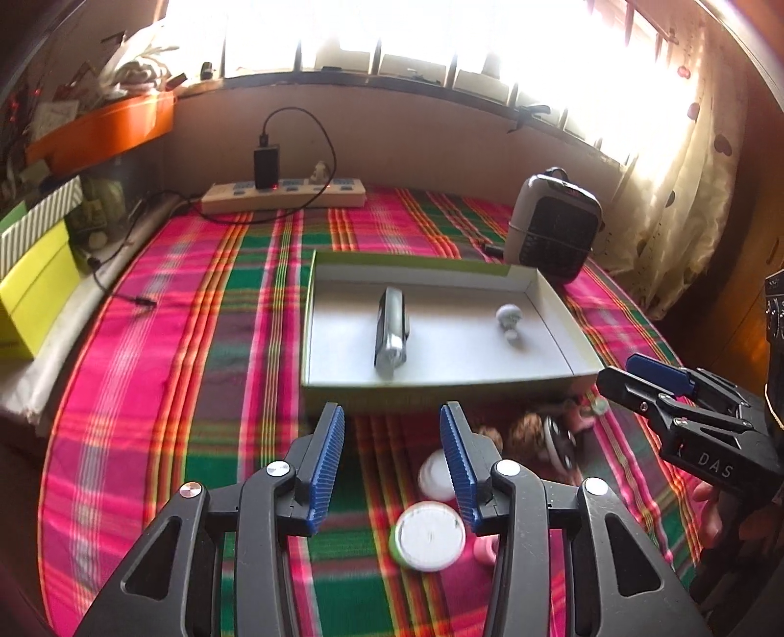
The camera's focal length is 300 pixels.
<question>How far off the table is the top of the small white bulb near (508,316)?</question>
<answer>1.0 inches.</answer>
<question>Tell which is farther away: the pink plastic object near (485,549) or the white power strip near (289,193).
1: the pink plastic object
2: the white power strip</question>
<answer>2</answer>
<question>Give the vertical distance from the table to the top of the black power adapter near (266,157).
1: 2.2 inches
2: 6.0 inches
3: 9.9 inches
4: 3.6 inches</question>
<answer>4</answer>
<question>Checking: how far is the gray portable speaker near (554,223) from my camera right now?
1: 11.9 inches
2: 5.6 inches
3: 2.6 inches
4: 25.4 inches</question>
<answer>1</answer>
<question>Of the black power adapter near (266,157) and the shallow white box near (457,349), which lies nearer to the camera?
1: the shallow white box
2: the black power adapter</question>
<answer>1</answer>
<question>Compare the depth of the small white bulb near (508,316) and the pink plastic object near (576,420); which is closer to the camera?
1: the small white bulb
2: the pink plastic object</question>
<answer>2</answer>
